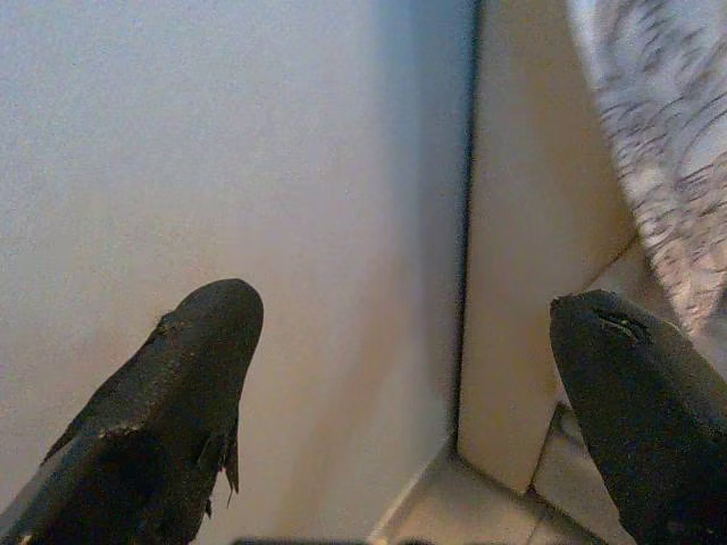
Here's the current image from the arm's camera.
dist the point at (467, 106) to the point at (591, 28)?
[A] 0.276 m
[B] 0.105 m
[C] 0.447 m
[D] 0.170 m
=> D
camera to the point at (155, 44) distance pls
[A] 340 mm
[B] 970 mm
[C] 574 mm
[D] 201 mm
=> D
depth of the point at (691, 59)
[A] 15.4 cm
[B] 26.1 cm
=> B
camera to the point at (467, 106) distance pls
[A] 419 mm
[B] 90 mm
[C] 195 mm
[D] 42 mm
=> A
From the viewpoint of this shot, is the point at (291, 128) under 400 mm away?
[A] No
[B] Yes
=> B
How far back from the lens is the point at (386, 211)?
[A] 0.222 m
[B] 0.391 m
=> B
